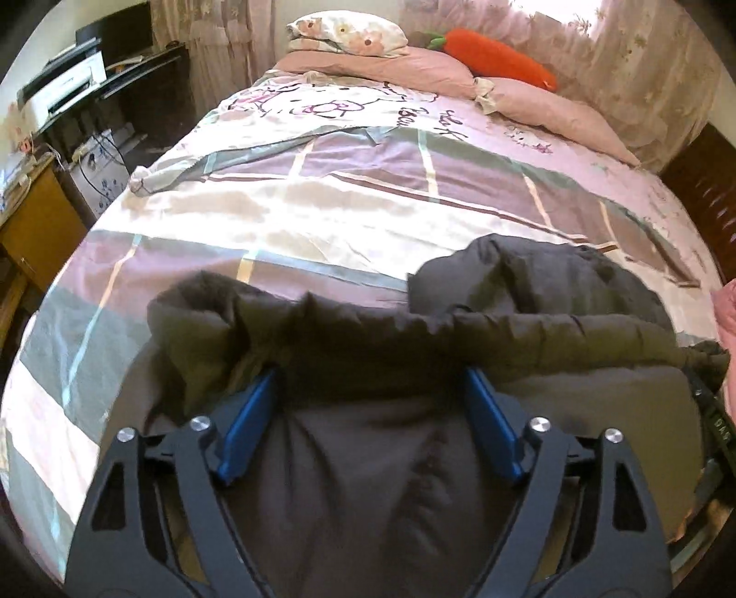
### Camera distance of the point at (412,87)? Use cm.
70.4 cm

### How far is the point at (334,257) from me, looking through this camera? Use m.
0.302 m

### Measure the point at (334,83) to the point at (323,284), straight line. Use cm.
72.4 cm

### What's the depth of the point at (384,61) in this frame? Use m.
0.670 m

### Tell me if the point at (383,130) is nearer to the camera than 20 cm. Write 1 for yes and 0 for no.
0

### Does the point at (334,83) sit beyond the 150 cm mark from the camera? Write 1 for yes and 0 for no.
0

